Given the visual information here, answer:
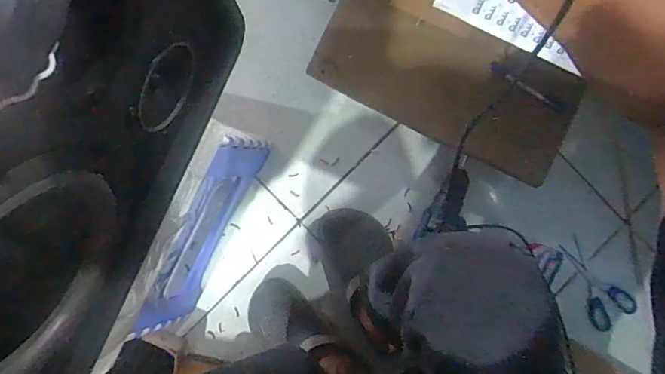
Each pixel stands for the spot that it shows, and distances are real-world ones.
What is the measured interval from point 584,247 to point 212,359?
65.9 centimetres

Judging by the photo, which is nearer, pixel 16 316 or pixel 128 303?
pixel 16 316

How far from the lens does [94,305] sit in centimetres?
39.7

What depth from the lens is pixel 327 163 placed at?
76.0cm

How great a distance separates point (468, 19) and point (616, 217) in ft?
1.72

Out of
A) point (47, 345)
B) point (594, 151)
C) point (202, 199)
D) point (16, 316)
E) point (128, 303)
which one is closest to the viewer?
point (16, 316)

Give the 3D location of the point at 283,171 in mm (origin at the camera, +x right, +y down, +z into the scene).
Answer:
(-83, -26, 757)

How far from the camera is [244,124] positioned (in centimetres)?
73.8

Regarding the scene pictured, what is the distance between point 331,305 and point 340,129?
29.7cm

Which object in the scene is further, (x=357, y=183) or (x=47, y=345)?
(x=357, y=183)

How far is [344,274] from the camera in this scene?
2.502ft

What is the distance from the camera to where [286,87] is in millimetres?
748

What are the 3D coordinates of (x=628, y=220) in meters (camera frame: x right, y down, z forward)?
(0.510, 0.058, 0.776)

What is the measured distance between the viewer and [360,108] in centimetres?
74.1

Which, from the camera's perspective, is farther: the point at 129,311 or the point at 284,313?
the point at 284,313

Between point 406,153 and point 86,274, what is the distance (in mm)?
521

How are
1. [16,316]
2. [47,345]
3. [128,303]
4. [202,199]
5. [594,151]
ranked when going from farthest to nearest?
[594,151]
[202,199]
[128,303]
[47,345]
[16,316]

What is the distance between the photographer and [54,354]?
0.38 meters

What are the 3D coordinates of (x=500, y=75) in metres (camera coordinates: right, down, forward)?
(0.251, -0.166, 0.673)

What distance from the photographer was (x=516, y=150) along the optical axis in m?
0.70

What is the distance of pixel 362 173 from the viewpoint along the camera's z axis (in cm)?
76.5

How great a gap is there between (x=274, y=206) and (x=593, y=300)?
57.8 centimetres

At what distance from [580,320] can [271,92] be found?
659 millimetres
